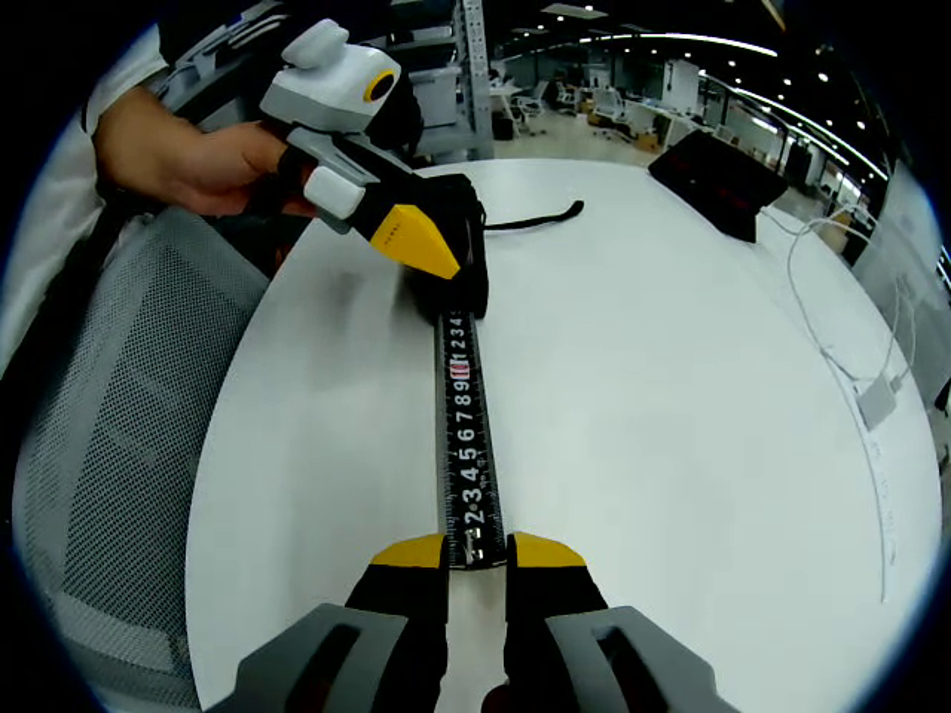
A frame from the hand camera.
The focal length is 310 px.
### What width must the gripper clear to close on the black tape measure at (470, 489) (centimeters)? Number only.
2.2

